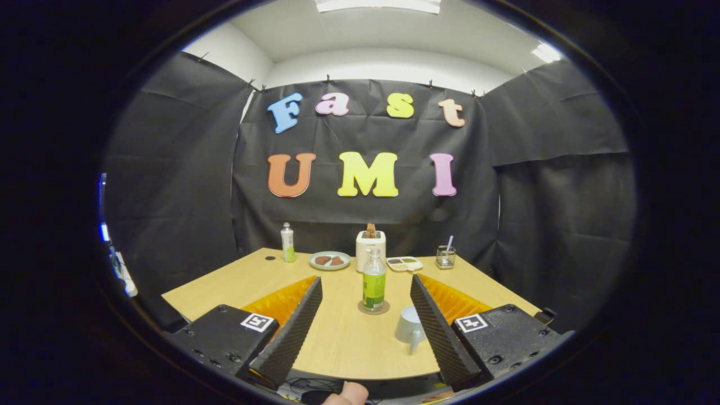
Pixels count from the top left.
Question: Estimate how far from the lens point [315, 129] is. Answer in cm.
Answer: Approx. 104.6 centimetres.

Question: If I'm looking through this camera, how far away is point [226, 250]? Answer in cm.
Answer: Approx. 87.5 centimetres.

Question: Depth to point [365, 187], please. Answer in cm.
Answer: Approx. 103.0 centimetres.

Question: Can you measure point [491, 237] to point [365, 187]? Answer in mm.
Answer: Approx. 926 millimetres.

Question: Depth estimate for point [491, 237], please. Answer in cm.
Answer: Approx. 98.3 centimetres.

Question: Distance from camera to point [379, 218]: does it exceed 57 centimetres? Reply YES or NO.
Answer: YES.

